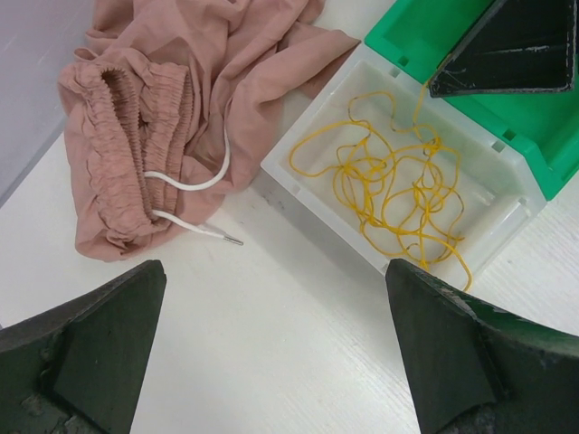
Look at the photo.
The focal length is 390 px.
From the camera's view, is it false that the white drawstring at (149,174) is to the right of the gripper?
Answer: yes
If we cropped this photo down to only its left half, would the white drawstring still be in it?
Answer: yes
